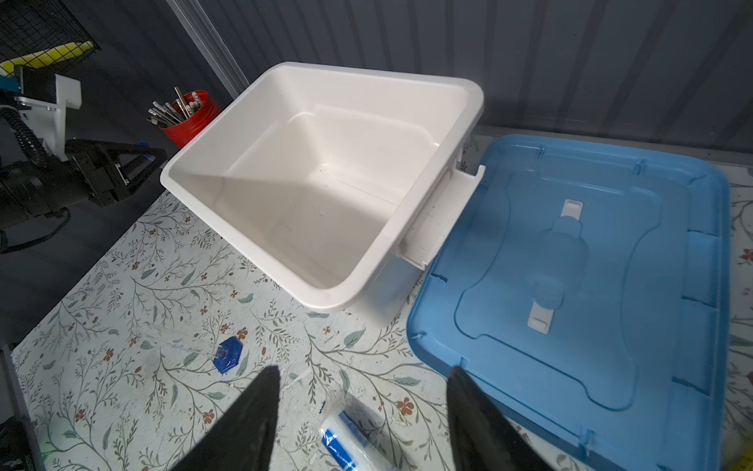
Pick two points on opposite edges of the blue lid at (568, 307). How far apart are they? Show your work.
True size ≈ 33.6 cm
Edge pixels: (559, 446), (581, 141)
Size in pixels = sqrt((581 - 559)^2 + (446 - 141)^2) = 306 px
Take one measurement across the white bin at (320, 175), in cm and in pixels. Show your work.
True size ≈ 23.3 cm
Edge pixels: (258, 266), (418, 75)
Size in pixels = sqrt((418 - 258)^2 + (266 - 75)^2) = 249 px
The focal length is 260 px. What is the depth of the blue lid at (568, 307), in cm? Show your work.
Depth = focal length * true size / size in pixels = 260 * 33.6 / 306 = 28.5 cm
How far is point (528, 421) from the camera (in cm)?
23.7
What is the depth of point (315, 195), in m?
0.477
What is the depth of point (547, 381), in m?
0.248
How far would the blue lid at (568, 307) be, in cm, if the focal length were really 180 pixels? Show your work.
Depth = focal length * true size / size in pixels = 180 * 33.6 / 306 = 19.8 cm
